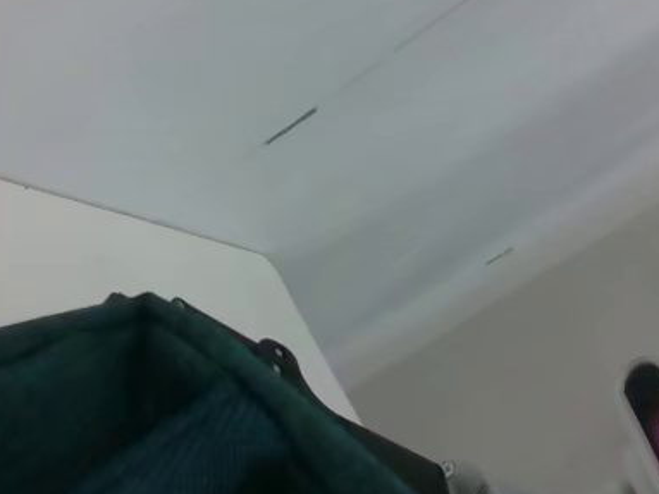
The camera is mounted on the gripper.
**For this photo, is the spot at pixel (463, 276) or the spot at pixel (310, 312) closer to the camera?**
the spot at pixel (310, 312)

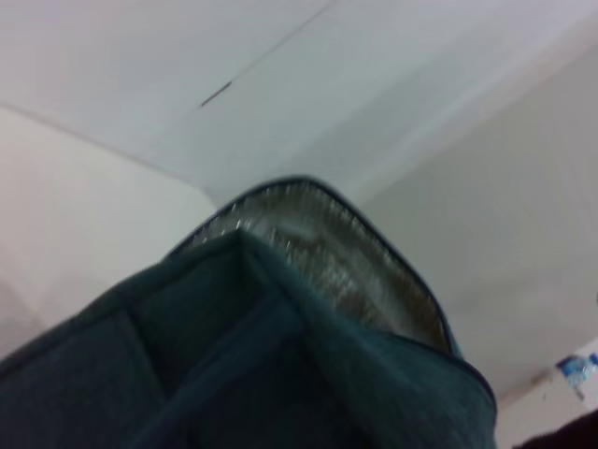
**For this photo, is the spot at pixel (319, 114) or the spot at pixel (477, 65) closer to the camera?**
the spot at pixel (319, 114)

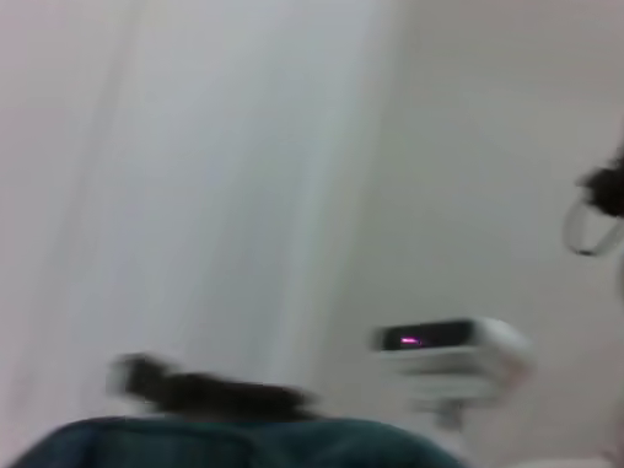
**For this photo, is the spot at pixel (38, 392) or the spot at pixel (347, 220) closer to the camera?**
the spot at pixel (38, 392)

